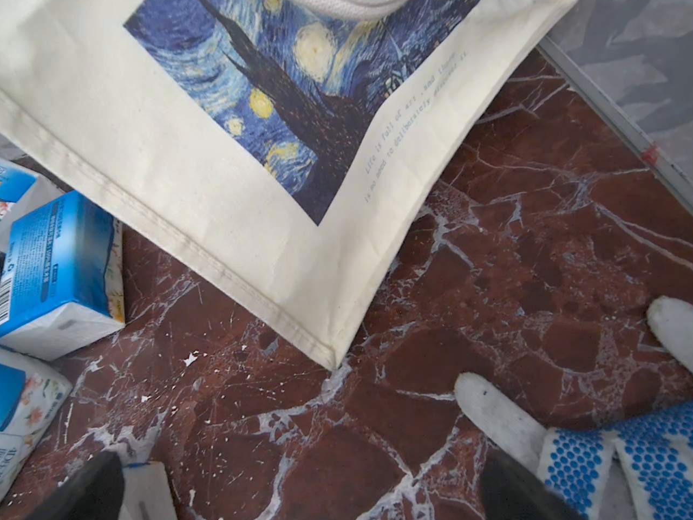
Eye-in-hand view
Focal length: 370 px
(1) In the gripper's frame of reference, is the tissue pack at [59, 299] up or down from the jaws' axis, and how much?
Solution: In the end effector's frame, the vertical correction needed to align with the tissue pack at [59, 299] is 7.9cm down.
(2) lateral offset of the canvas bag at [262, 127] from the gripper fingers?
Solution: 2.3cm to the left to line up with the canvas bag at [262, 127].
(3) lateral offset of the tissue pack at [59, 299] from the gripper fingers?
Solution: 20.6cm to the left to line up with the tissue pack at [59, 299].
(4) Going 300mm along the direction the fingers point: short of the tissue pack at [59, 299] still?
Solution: No
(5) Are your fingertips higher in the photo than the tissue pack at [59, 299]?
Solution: No.
